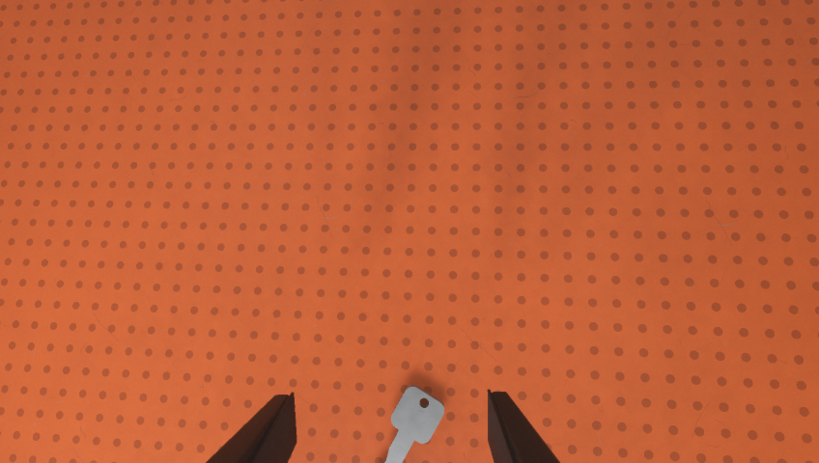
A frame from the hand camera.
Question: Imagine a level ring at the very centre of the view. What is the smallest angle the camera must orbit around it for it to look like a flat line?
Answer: 81 degrees.

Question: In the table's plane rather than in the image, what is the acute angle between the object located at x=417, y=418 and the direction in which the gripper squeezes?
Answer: 58 degrees.

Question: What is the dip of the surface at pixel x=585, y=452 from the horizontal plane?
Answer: 0 degrees.

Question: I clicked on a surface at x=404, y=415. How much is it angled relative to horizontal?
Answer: 0 degrees.

